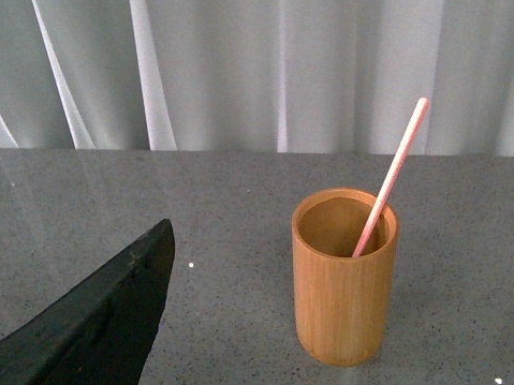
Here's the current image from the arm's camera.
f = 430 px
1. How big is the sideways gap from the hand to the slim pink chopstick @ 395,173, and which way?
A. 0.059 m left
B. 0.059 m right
B
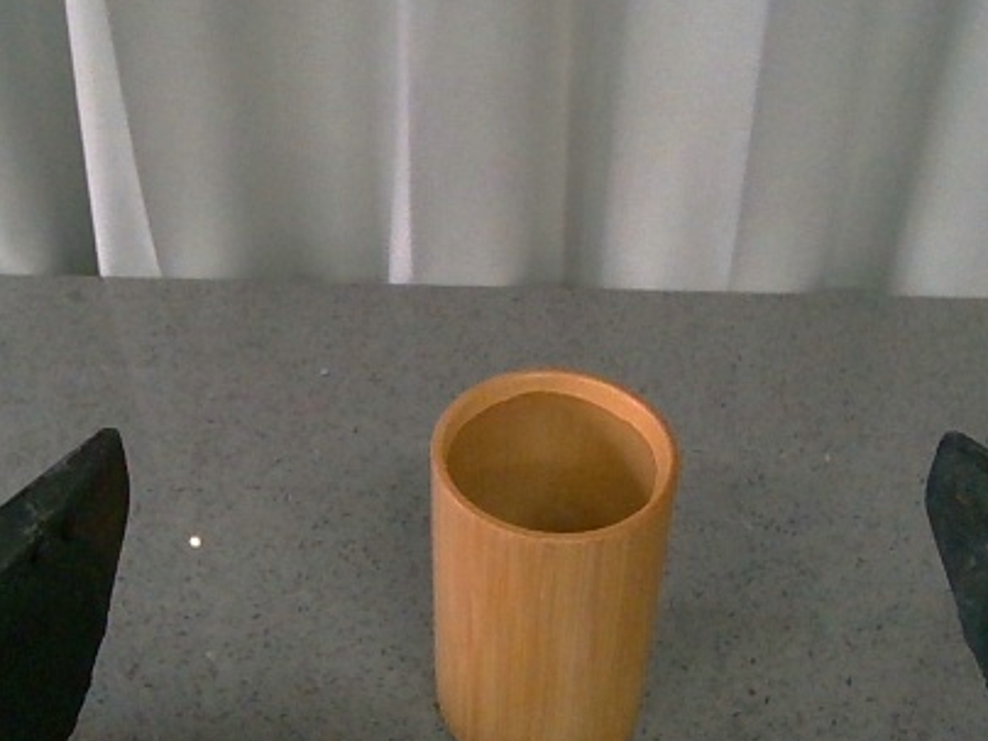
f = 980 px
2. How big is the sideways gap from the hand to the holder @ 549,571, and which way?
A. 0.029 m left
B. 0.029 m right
B
